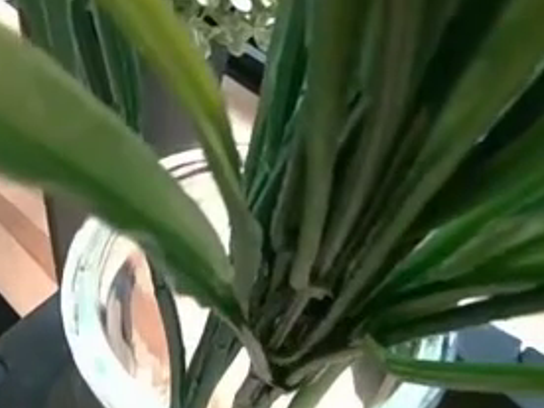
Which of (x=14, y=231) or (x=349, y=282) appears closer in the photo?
(x=349, y=282)

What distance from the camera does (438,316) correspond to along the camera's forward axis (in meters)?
0.075

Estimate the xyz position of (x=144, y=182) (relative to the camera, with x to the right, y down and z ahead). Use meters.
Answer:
(-0.012, -0.002, 0.061)

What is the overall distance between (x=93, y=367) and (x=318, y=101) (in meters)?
0.042

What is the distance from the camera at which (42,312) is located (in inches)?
3.30

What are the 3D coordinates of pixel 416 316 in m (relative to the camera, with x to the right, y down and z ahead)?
(0.016, 0.013, 0.076)

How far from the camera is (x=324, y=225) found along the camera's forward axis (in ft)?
0.239

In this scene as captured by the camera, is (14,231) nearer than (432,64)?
No

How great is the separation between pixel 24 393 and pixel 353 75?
0.045 metres

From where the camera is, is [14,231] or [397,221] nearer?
[397,221]

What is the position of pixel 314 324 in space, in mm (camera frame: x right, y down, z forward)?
(5, 15, 82)

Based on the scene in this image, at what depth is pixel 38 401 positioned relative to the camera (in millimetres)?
61

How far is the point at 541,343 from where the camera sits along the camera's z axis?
0.243 metres

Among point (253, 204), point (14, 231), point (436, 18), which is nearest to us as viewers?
point (436, 18)

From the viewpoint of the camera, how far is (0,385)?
63mm

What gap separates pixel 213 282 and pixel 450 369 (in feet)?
0.091

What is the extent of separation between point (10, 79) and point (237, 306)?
0.044m

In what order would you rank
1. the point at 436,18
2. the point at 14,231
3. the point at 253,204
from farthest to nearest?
the point at 14,231
the point at 253,204
the point at 436,18

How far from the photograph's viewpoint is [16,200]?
0.245 metres

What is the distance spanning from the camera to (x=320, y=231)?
0.072 metres

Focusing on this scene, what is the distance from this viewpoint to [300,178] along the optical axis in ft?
0.231

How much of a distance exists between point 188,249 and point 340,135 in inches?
0.80
